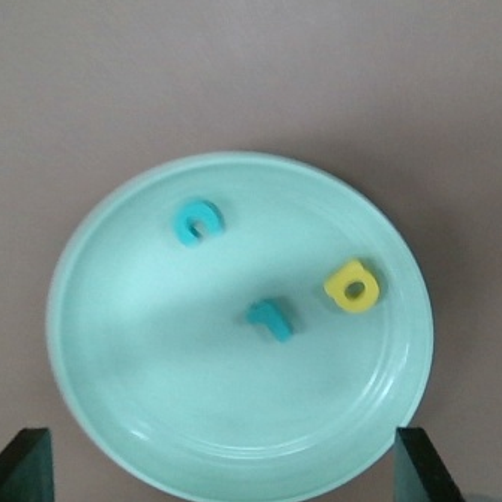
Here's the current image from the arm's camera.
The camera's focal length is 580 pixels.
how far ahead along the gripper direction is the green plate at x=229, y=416 About 6.5 inches.
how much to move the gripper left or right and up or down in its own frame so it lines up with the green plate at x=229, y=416 Left: 0.3 inches; down: 2.6 inches.
